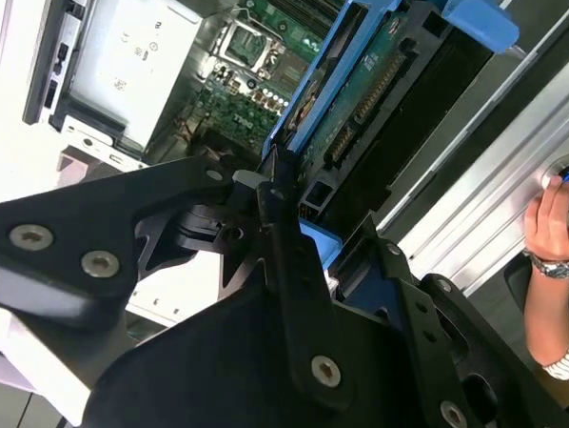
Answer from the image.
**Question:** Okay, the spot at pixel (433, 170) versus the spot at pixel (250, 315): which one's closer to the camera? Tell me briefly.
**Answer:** the spot at pixel (250, 315)

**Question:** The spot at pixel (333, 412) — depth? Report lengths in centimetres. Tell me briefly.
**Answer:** Approximately 6.1 centimetres.

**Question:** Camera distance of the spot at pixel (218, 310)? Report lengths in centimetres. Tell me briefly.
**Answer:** About 7.4 centimetres from the camera.

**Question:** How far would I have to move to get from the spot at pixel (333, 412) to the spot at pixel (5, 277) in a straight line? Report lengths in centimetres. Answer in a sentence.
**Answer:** It's about 5.7 centimetres.

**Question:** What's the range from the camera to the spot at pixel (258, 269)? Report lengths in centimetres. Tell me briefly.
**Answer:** Close to 9.3 centimetres.

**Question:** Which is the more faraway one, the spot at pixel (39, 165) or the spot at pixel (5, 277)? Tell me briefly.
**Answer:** Probably the spot at pixel (39, 165).

